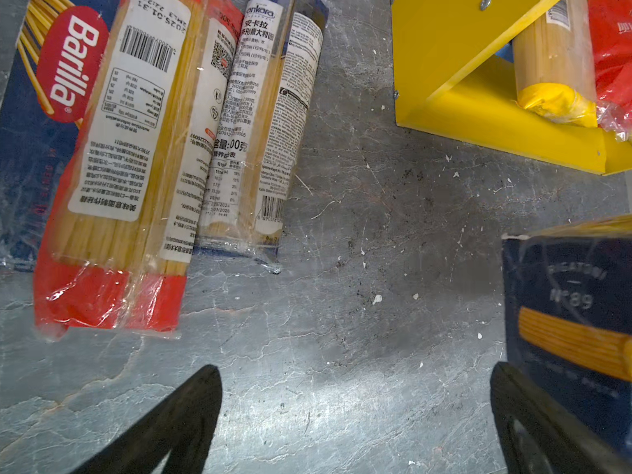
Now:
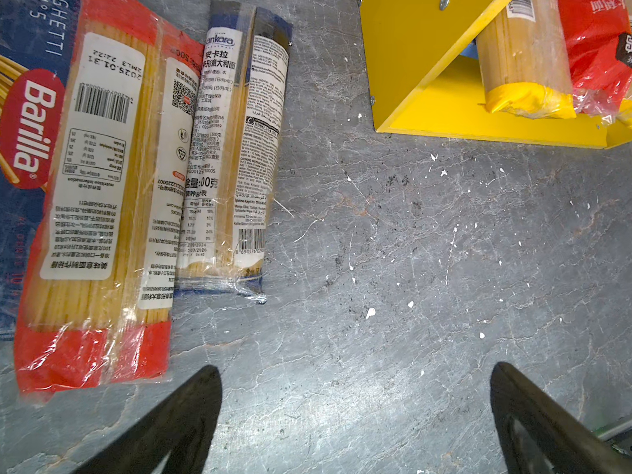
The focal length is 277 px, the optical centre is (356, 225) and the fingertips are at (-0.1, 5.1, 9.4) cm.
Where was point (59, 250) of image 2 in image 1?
[89, 186]
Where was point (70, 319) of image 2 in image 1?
[93, 256]
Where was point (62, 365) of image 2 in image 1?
[81, 300]
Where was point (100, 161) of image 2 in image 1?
[139, 104]
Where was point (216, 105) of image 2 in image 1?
[252, 72]
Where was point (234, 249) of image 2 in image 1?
[256, 214]
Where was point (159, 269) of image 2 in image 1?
[183, 222]
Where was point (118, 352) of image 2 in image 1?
[136, 298]
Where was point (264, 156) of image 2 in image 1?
[293, 129]
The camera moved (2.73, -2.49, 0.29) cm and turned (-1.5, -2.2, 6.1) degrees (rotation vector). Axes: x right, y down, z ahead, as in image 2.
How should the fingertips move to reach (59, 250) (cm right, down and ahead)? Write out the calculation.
Match in image 1: (89, 186)
Lens distortion: small
Without the rotation = (89, 186) rotated by (1.5, 2.2, -6.1) degrees = (105, 207)
Disparity in x = 105 − 59 = 46 px
Pixels from centre = 105 − 356 = -251 px
Depth = (focal length × move right − pixels from centre × move ahead) / disparity = (277 × 2.73 − (-251) × 0.29) / 46 = (756.21 − (-72.79)) / 46 = 829 / 46 = 18.0 cm
Right of the camera = (x − centre x) × depth / focal length = (59 − 356) × 18.0 / 277 = -19.3 cm
Down from the camera = (y − centre y) × depth / focal length = (250 − 225) × 18.0 / 277 = 1.6 cm
Offset = (right, down, depth) − fingertips = (-19.3, 1.6, 18.0) − (-0.1, 5.1, 9.4) = (-19.2, -3.5, 8.6) cm
Between the fingers? no
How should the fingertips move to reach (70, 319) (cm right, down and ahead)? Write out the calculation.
Match in image 1: (93, 256)
Lens distortion: small
Without the rotation = (93, 256) rotated by (1.5, 2.2, -6.1) degrees = (118, 274)
Disparity in x = 118 − 70 = 48 px
Pixels from centre = 118 − 356 = -238 px
Depth = (focal length × move right − pixels from centre × move ahead) / disparity = (277 × 2.73 − (-238) × 0.29) / 48 = (756.21 − (-69.02)) / 48 = 825.23 / 48 = 17.2 cm
Right of the camera ≈ -17.8 cm
Down from the camera ≈ 5.5 cm
Offset = (right, down, depth) − fingertips = (-17.8, 5.5, 17.2) − (-0.1, 5.1, 9.4) = (-17.7, 0.4, 7.8) cm
Between the fingers? no
